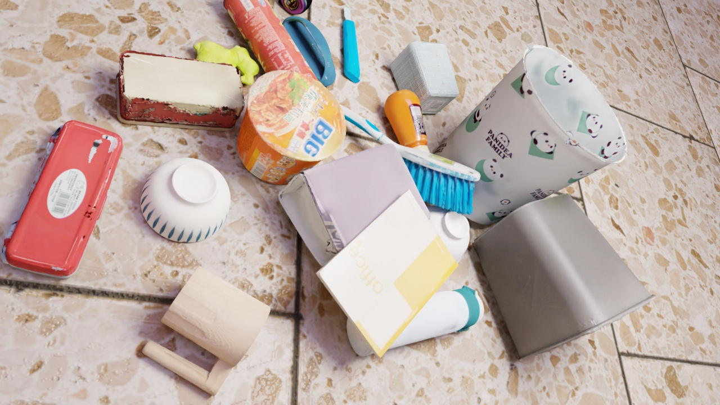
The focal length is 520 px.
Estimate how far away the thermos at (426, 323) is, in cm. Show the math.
Opposite edges: (348, 337), (482, 303)
Physical span across the view ≈ 21.0 cm
Apparent span = √((482 − 348)² + (337 − 303)²) = 138 px
Distance from the camera = focal length × physical span ÷ apparent span = 520 × 21.0 ÷ 138 = 79.1 cm
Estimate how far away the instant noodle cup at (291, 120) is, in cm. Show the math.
Opposite edges: (284, 70), (284, 184)
Physical span across the view ≈ 17.2 cm
Apparent span = 184 − 70 = 114 px
Distance from the camera = focal length × physical span ÷ apparent span = 520 × 17.2 ÷ 114 = 78.5 cm
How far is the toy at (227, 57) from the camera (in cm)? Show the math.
Opposite edges: (198, 42), (257, 73)
Physical span across the view ≈ 10.8 cm
Apparent span = √((257 − 198)² + (73 − 42)²) = 67 px
Distance from the camera = focal length × physical span ÷ apparent span = 520 × 10.8 ÷ 67 = 83.8 cm
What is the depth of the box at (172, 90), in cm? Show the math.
Opposite edges: (117, 86), (242, 95)
Physical span across the view ≈ 18.1 cm
Apparent span = √((242 − 117)² + (95 − 86)²) = 125 px
Distance from the camera = focal length × physical span ÷ apparent span = 520 × 18.1 ÷ 125 = 75.3 cm
